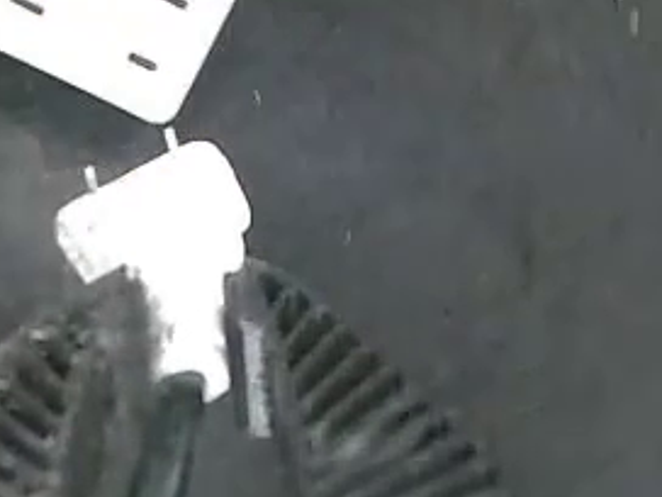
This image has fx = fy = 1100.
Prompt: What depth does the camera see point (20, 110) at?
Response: Its depth is about 7.9 inches.

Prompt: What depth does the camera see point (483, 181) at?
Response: Its depth is about 9.2 inches.

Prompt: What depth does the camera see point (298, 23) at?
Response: Its depth is about 8.3 inches.

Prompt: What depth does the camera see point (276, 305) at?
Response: Its depth is about 5.0 inches.

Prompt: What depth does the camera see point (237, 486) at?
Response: Its depth is about 9.2 inches.

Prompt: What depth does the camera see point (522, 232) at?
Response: Its depth is about 9.4 inches.

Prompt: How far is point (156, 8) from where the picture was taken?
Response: Roughly 7.5 inches from the viewpoint.

